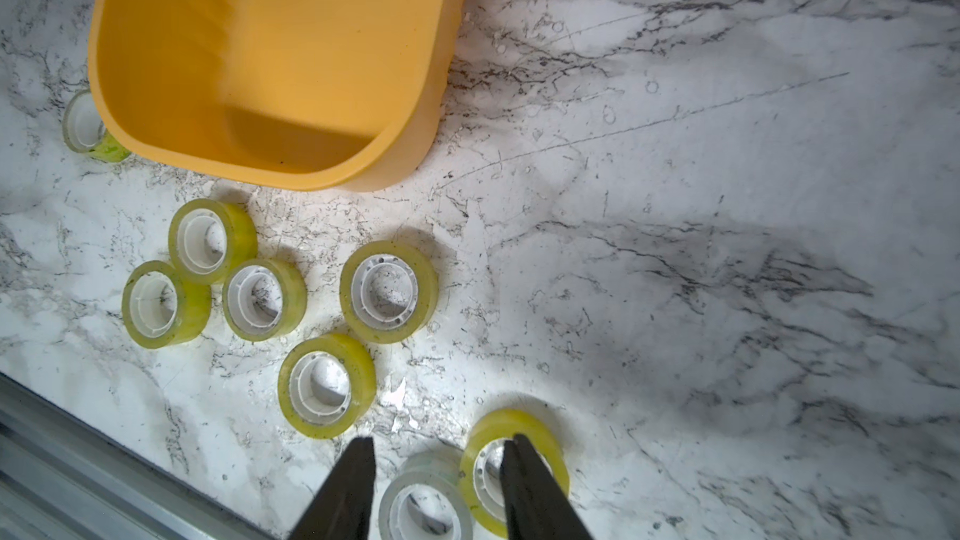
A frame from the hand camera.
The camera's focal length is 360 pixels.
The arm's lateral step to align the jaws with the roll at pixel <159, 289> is 7.0 inches left.
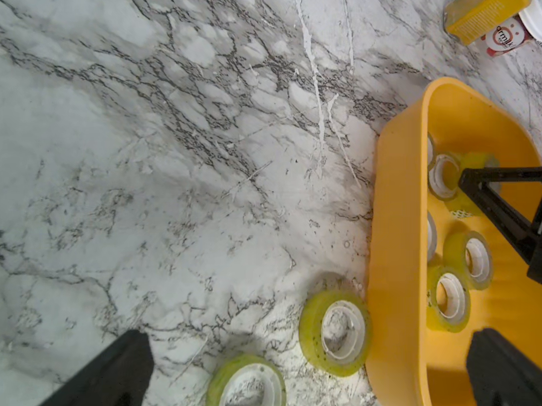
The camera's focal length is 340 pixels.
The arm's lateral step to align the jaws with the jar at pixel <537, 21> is 10.2 inches right.
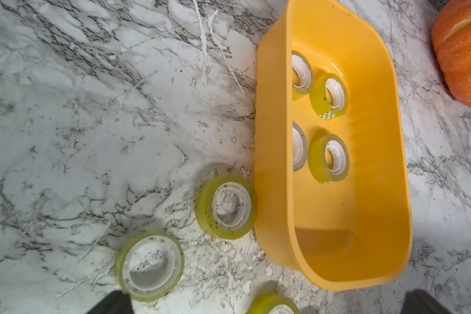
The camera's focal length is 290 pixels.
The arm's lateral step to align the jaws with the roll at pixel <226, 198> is 1.1 inches left.
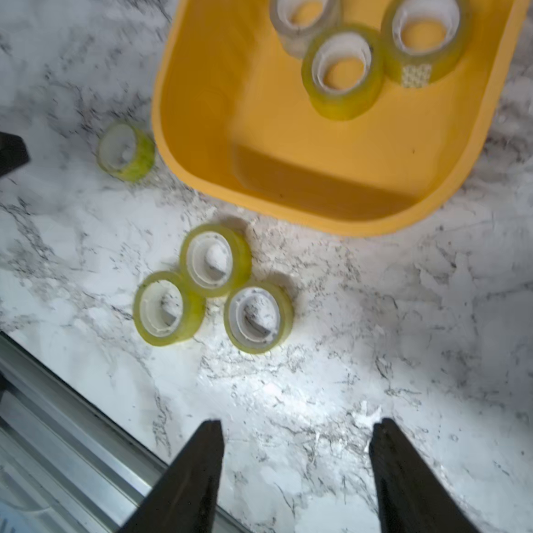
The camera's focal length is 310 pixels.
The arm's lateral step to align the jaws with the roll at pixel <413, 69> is 2.6 inches right.
